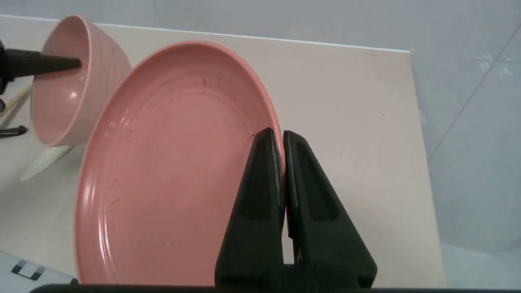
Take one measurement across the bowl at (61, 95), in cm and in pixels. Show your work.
True size ≈ 15.1 cm
Endpoints: (36, 135), (104, 31)
Size in the image = √((104 − 36)² + (135 − 31)²) = 124 px
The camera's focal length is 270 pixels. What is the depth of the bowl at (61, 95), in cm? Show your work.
Distance = focal length × true size / size in the image = 270 × 15.1 / 124 = 32.9 cm
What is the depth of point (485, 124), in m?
0.675
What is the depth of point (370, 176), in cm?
40.6
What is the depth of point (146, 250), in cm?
17.4
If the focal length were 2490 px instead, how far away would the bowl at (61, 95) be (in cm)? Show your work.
Distance = focal length × true size / size in the image = 2490 × 15.1 / 124 = 303.2 cm
